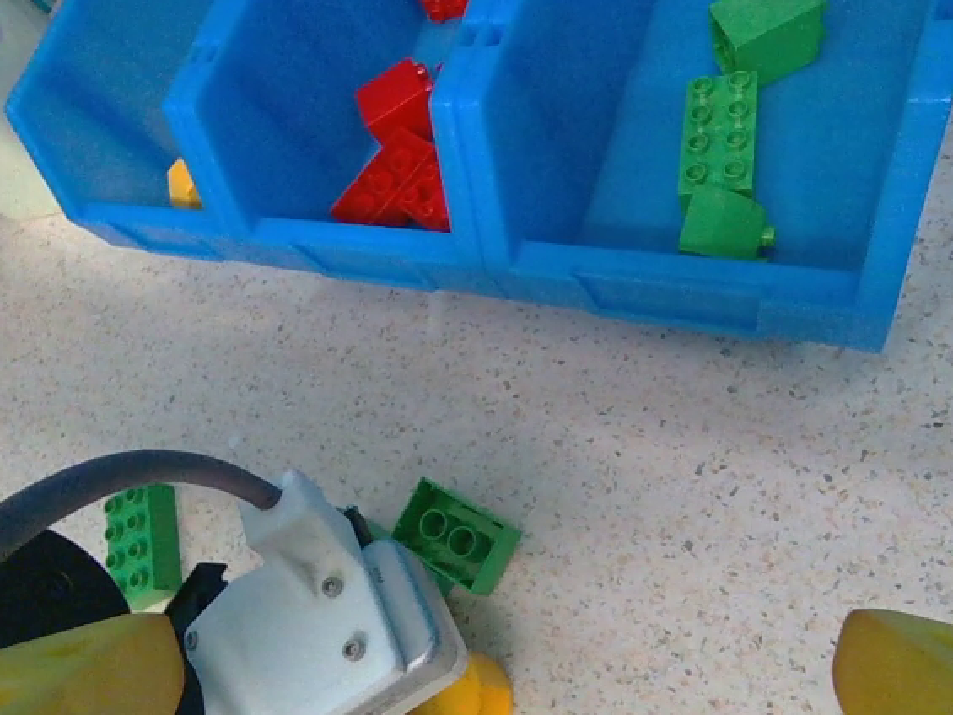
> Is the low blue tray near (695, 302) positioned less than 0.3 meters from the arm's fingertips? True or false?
true
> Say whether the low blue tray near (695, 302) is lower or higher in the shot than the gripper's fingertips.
higher
